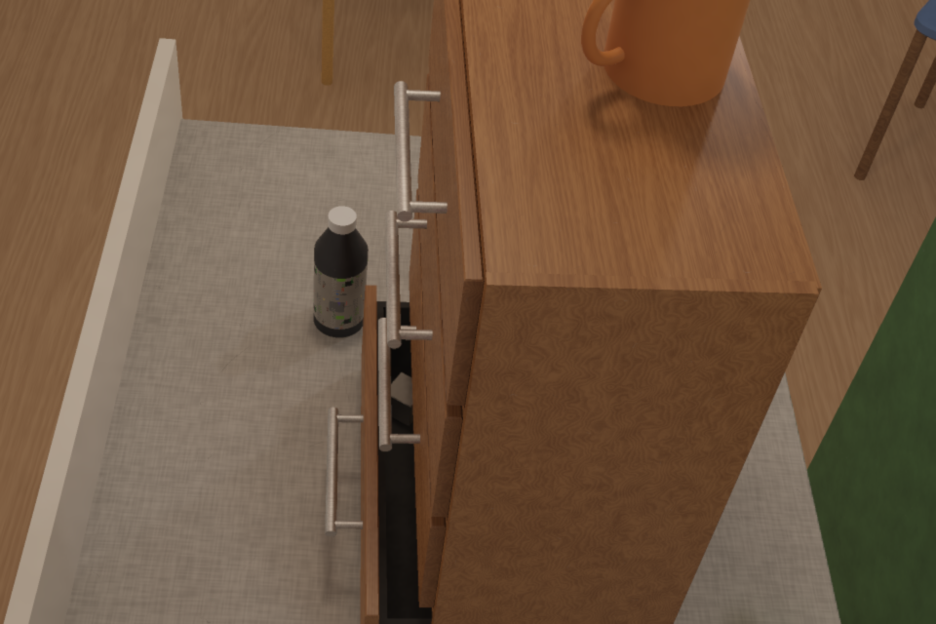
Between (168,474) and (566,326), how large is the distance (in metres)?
0.66

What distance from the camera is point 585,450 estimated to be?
88.6cm

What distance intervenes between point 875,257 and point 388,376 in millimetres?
2059

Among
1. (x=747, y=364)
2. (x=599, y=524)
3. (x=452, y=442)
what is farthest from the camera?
(x=599, y=524)

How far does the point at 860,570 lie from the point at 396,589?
1072 mm

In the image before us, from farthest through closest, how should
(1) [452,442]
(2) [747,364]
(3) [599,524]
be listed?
(3) [599,524] > (1) [452,442] > (2) [747,364]

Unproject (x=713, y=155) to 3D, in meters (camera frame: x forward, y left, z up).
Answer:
(0.856, -0.165, 0.105)

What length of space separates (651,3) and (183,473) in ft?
2.40

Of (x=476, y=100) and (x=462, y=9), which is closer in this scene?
(x=476, y=100)

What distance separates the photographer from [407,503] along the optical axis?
4.262 ft

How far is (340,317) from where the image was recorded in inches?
56.33

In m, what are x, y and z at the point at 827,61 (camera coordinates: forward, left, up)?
(3.434, -0.971, 0.676)

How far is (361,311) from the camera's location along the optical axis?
1445 mm

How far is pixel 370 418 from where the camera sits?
1214mm

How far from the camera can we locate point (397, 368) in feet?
4.65

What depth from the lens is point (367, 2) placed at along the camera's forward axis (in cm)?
341.2

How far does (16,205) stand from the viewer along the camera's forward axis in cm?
277.6

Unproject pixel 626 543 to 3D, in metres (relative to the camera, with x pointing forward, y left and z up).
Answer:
(0.981, -0.122, -0.179)

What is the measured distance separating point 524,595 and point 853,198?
2.27 metres

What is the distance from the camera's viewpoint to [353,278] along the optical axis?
1.39m

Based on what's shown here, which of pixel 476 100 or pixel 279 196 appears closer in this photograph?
pixel 476 100

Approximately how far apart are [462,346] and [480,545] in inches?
8.59

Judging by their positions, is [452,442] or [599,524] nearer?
[452,442]
